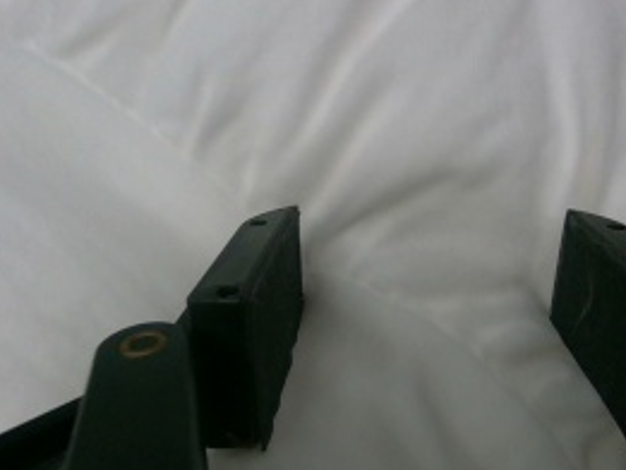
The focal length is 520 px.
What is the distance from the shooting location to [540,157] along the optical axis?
153 millimetres

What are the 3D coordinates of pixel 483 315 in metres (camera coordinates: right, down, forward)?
(0.040, 0.019, 0.118)

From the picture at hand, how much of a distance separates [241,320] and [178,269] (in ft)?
0.269

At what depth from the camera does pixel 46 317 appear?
0.157 metres

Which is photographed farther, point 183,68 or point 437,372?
point 183,68

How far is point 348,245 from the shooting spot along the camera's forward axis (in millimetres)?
146

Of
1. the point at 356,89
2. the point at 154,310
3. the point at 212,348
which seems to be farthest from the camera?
the point at 356,89

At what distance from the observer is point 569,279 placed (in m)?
0.100

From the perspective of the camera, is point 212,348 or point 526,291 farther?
point 526,291

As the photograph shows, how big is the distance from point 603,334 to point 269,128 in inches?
5.07

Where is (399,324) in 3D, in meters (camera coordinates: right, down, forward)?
(0.020, 0.021, 0.120)

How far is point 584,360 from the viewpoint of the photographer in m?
0.089

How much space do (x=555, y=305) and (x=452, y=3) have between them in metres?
0.134

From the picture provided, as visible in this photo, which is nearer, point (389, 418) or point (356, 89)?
point (389, 418)

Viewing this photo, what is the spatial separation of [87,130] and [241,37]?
67 mm

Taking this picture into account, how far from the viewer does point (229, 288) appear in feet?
0.261

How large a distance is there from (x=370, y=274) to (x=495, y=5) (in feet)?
0.405

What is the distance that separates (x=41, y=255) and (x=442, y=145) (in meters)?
0.128

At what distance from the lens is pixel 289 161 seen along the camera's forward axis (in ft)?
0.564

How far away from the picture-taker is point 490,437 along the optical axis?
92 mm

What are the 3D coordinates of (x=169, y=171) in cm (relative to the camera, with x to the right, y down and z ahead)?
(-4.7, -2.1, 18.0)

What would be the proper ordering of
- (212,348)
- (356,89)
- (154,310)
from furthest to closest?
1. (356,89)
2. (154,310)
3. (212,348)

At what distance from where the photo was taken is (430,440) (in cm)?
9.4
